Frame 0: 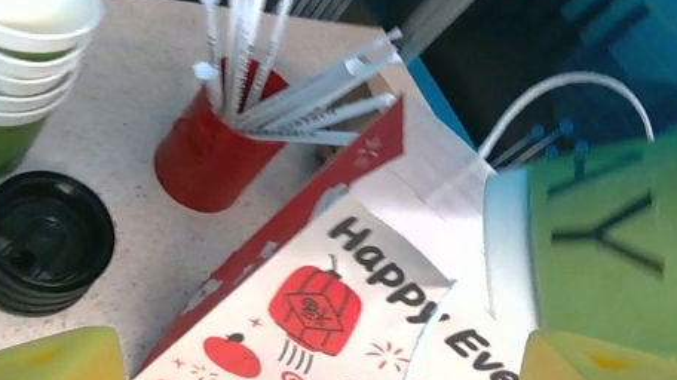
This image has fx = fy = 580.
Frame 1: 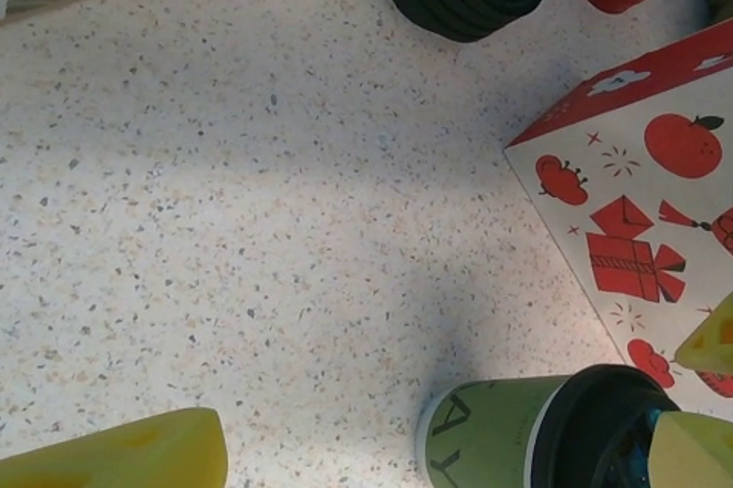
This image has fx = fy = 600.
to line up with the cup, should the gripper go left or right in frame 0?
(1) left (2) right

1

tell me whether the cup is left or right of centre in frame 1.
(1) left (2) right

2

